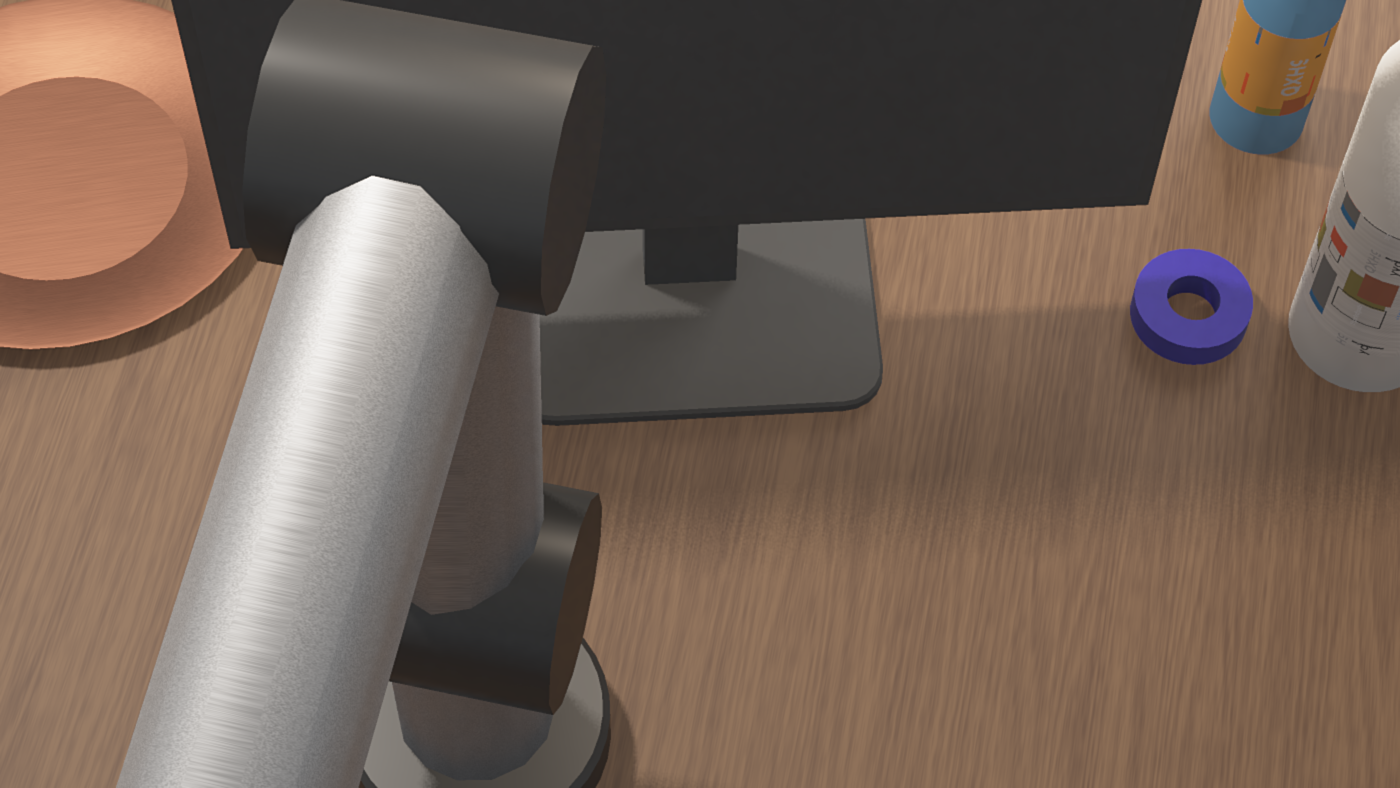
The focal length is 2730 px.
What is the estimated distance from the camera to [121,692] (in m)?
1.51

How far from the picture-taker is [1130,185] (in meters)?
1.57

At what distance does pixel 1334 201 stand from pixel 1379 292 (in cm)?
5.7

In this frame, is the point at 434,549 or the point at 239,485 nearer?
the point at 239,485

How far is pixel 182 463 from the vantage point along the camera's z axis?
1.59 m

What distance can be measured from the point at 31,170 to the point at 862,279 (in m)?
0.52

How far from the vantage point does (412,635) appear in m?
1.29

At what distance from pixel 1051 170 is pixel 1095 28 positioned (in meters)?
0.13

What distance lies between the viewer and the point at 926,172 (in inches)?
60.87

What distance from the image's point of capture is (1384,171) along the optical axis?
1.46 m

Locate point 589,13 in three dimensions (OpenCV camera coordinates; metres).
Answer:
(-0.057, -0.196, 1.406)

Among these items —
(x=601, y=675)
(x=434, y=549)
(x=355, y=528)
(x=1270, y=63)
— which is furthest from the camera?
(x=1270, y=63)

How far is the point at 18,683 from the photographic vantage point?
1513 millimetres

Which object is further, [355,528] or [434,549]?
[434,549]

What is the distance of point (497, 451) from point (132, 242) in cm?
54.3

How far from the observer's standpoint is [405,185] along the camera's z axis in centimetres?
104.1

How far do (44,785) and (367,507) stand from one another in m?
0.56

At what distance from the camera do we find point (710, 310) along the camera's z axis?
1.63 metres

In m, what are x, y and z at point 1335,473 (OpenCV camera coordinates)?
(0.370, 0.046, 1.593)

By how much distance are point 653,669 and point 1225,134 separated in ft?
1.68

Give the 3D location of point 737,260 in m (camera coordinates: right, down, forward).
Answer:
(0.023, -0.081, 1.653)

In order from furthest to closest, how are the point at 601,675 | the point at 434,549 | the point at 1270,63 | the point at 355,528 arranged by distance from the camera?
the point at 1270,63 > the point at 601,675 > the point at 434,549 > the point at 355,528

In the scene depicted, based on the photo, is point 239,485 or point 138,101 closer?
point 239,485
